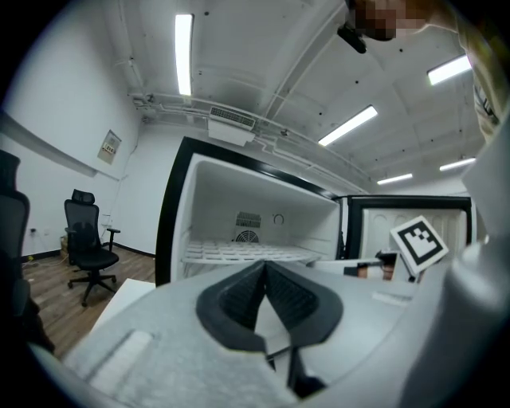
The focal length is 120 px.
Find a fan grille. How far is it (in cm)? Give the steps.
Position in the image: (247, 235)
Edges: (237, 236), (257, 236)
Span in pixels = 257 - 237 = 20 px
Physical span ~ 6.8 cm
Depth = focal length * physical span / span in pixels = 120 * 6.8 / 20 = 40.8 cm
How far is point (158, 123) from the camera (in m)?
2.10
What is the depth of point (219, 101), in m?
2.00
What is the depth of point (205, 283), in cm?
6.6
